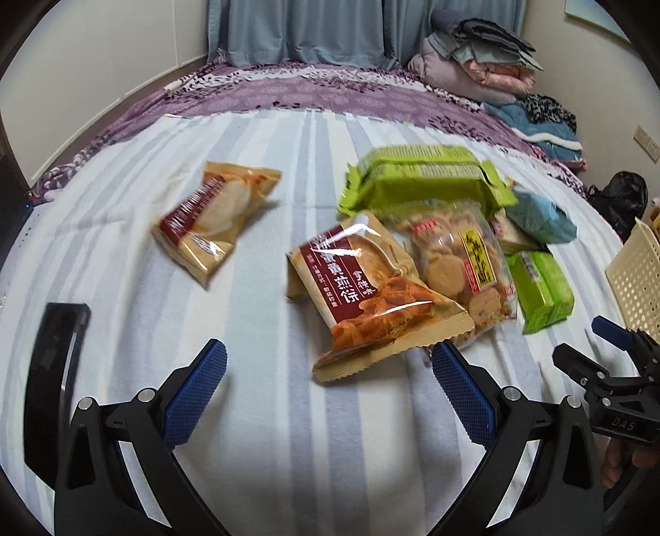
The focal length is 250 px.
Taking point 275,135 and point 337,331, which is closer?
point 337,331

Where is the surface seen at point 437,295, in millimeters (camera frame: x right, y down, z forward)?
(54, 12, 116)

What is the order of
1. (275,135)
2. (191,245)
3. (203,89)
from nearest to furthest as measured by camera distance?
(191,245), (275,135), (203,89)

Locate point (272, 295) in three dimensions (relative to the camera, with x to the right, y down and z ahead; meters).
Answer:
(-0.035, 0.016, 0.162)

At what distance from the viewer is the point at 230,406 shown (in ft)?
0.39

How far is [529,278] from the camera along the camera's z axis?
162mm

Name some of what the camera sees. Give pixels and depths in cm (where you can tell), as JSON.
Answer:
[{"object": "clear biscuit bag", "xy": [462, 260]}, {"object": "brown-and-tan pack", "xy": [375, 289], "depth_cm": 12.1}]

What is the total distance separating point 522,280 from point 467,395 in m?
0.15

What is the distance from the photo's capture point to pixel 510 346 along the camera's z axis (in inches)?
5.72

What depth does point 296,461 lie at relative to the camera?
103 millimetres

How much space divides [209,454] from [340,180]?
25.0 centimetres

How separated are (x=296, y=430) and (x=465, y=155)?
0.24 meters

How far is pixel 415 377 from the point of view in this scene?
5.30 inches

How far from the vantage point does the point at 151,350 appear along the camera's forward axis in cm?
12.8

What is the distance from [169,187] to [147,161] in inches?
5.16

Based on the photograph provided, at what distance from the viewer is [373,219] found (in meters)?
0.15

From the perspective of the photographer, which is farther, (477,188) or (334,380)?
(477,188)

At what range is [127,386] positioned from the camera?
0.11 metres
